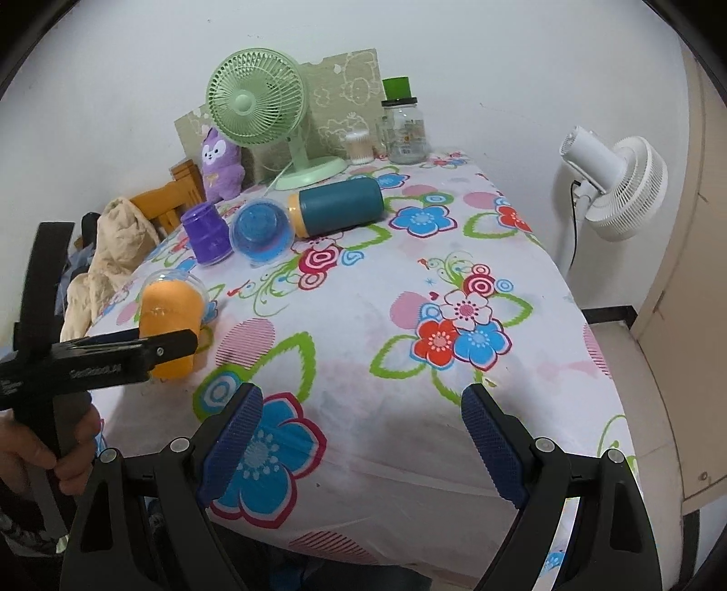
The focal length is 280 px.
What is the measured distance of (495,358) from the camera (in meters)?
0.167

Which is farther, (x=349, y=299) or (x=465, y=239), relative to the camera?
(x=465, y=239)

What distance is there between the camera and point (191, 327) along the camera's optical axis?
0.206 meters

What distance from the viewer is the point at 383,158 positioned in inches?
22.62

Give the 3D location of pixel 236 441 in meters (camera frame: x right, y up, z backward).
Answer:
(-0.044, -0.046, -0.084)

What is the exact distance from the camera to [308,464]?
0.466 feet

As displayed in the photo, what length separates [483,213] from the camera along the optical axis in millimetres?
308

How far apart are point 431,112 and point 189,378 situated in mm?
694

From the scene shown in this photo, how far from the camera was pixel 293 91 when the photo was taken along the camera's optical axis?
37.0cm

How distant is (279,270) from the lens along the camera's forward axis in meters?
0.300

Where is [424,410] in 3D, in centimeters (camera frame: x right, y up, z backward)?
(3.7, -5.8, -15.4)

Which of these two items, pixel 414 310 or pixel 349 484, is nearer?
pixel 349 484

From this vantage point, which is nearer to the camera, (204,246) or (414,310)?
(414,310)

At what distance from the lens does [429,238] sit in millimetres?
284

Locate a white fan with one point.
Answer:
(614,187)

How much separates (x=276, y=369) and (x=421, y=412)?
0.360 feet

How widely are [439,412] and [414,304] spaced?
93 millimetres

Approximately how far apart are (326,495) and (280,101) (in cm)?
54.9
